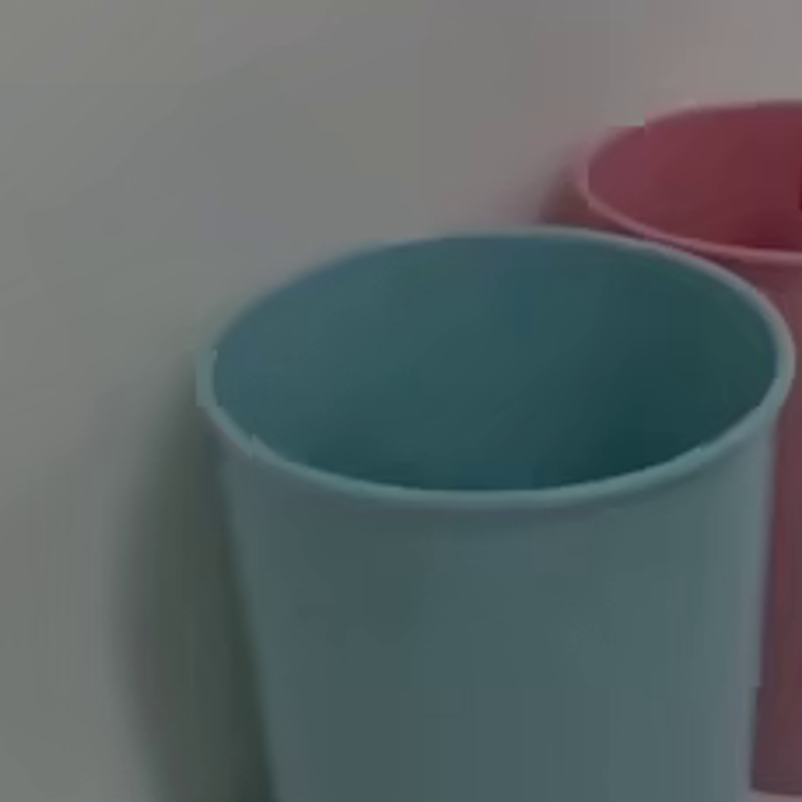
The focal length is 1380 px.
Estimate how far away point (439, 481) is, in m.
0.483
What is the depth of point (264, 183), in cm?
43.9
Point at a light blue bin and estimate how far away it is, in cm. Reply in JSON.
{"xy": [499, 663], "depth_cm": 34.1}
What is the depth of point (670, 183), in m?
0.558
